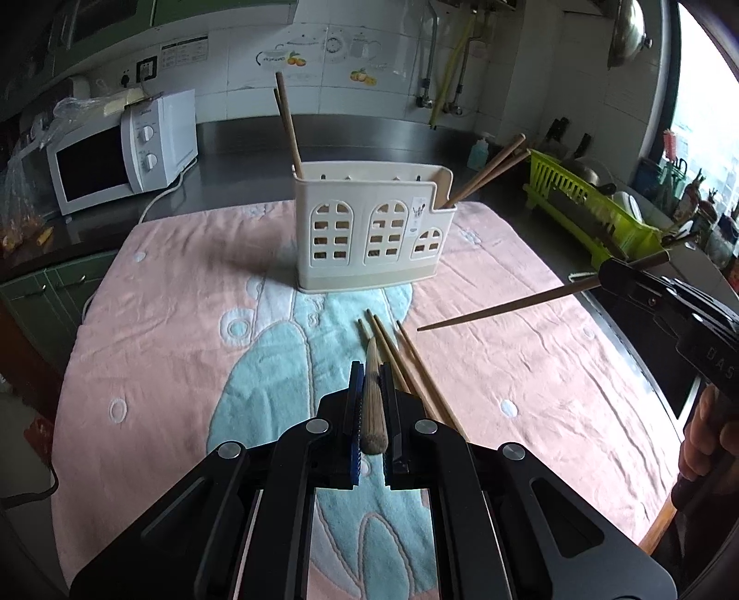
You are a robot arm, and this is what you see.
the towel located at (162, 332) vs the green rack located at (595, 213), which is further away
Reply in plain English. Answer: The green rack lies farther out.
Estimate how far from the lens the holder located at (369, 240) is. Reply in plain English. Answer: The camera is 12.4 inches from the holder located at (369, 240).
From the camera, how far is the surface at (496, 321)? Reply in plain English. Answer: Depth: 13.8 inches.
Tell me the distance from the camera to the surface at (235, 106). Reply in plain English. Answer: It's 28.8 inches away.
